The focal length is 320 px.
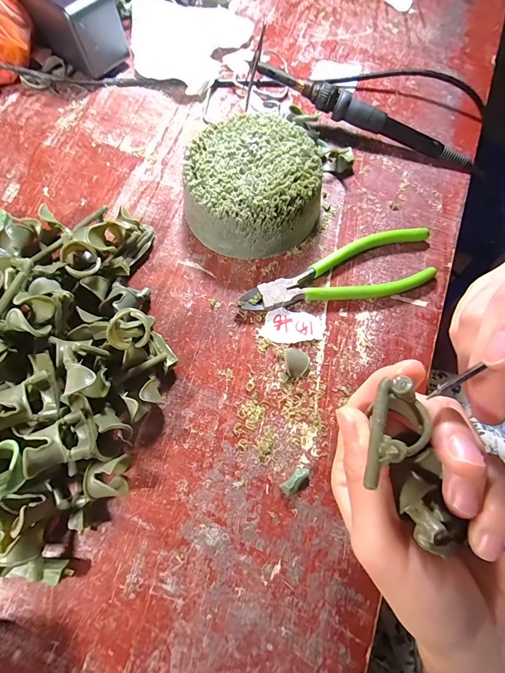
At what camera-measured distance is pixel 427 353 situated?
23.3 cm

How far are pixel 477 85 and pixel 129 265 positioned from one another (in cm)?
40.2

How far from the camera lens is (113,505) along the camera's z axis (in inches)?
7.77

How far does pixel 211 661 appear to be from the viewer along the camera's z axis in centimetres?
17.4

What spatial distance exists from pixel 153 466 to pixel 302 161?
0.767 ft

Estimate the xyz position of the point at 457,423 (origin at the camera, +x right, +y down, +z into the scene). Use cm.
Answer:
(7.4, 3.1, 11.4)

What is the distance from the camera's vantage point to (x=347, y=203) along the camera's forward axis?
276 mm

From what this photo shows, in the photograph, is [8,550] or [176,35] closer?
[8,550]

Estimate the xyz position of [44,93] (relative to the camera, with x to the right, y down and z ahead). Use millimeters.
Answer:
(-201, -235, 308)

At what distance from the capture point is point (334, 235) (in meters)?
0.265

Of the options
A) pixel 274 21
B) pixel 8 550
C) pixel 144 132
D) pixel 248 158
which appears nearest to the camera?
pixel 8 550

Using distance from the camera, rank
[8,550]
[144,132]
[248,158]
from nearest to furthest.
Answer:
[8,550] < [248,158] < [144,132]

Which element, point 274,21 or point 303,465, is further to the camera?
point 274,21

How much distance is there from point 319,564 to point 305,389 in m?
0.104

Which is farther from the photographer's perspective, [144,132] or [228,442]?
[144,132]

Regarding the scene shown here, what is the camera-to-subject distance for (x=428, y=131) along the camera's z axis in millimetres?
307

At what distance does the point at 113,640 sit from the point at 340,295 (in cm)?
25.2

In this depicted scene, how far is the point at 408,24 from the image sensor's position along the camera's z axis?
35.3cm

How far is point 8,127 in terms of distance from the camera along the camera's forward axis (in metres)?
0.295

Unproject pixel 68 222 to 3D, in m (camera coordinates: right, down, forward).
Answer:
(-0.152, -0.095, 0.264)

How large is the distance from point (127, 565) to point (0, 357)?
0.141 m

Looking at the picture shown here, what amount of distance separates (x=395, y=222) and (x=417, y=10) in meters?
0.297

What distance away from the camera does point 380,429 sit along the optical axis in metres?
0.108
